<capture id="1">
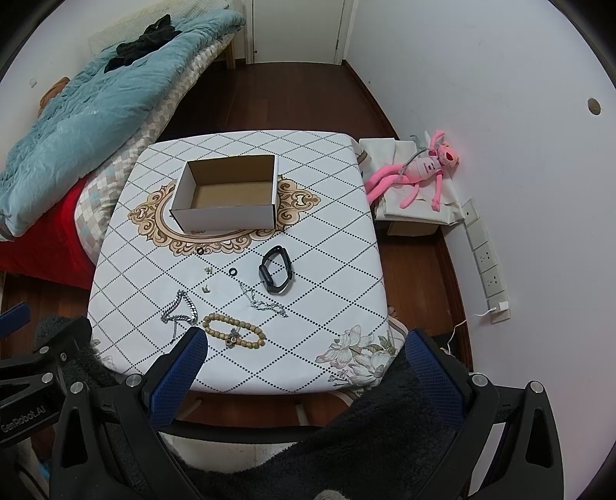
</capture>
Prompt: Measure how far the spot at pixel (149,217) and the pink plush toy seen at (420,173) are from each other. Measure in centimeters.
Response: 88.4 cm

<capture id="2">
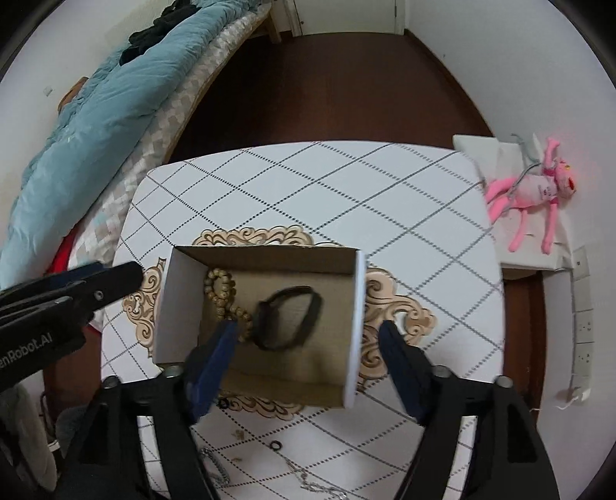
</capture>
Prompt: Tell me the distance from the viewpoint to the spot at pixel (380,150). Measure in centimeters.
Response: 28.0 cm

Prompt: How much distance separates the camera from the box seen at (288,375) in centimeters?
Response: 21.9 cm

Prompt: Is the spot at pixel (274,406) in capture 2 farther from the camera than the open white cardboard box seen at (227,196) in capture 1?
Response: No

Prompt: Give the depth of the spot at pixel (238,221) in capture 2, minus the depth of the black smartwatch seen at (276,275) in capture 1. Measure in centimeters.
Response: -9.9 cm

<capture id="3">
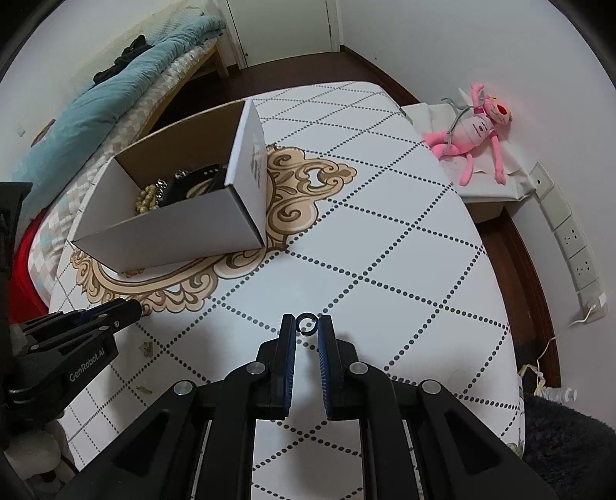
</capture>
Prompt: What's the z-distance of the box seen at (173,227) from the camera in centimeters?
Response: 14.5 cm

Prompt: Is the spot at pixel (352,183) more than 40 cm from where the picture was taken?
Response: No

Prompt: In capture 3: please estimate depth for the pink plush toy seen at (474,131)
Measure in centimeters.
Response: 46.7 cm

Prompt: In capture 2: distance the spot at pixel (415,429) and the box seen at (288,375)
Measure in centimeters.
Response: 14.8 cm

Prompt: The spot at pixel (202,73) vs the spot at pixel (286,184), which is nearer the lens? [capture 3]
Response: The spot at pixel (286,184)

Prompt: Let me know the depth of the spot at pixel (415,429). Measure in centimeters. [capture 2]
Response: 18.0 cm

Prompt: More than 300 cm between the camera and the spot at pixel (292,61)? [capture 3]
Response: No

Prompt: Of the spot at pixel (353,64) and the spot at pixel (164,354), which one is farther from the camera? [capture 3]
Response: The spot at pixel (353,64)

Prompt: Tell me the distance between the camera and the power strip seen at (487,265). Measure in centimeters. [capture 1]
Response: 62.5 cm

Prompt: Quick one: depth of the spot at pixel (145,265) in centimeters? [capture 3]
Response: 18.9 cm

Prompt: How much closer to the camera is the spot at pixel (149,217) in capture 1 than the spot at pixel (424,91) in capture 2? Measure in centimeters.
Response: 47.6 cm

